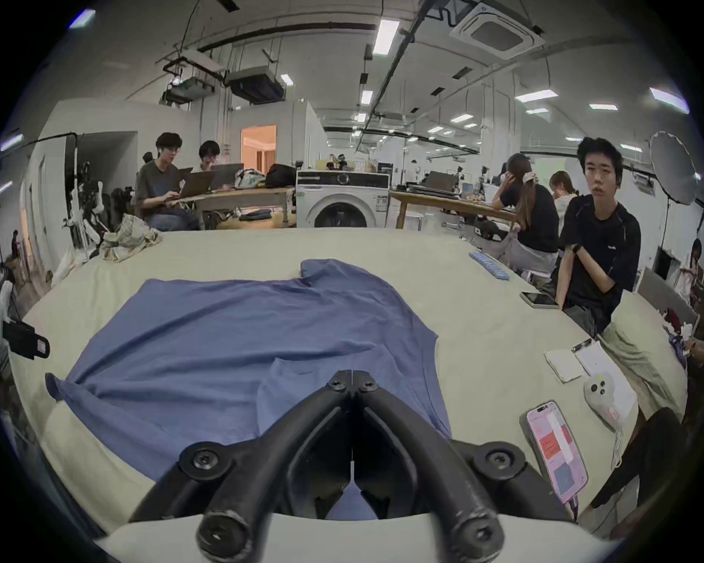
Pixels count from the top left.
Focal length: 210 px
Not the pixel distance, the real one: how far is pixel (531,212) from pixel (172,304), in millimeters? 1564
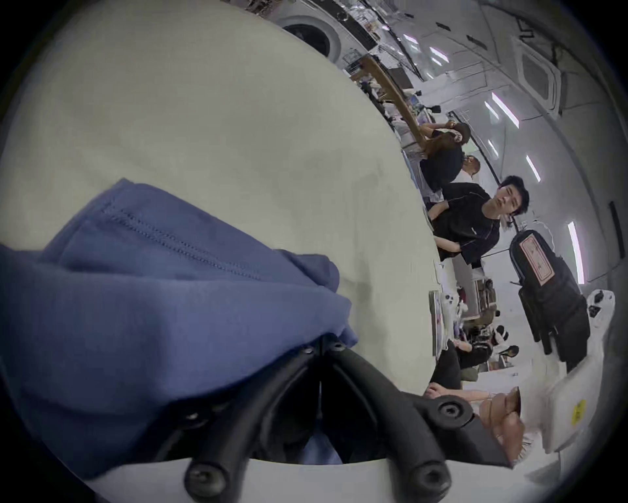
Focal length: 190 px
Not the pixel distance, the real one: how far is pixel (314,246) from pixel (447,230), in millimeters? 1123
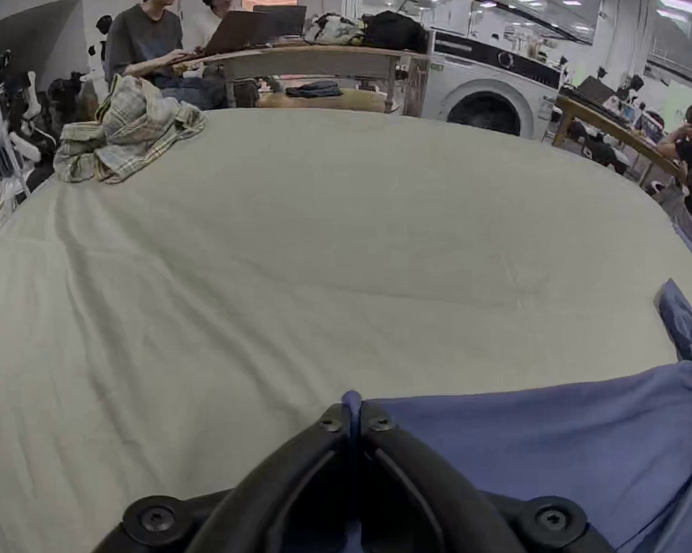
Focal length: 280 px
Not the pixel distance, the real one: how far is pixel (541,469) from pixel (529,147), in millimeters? 792
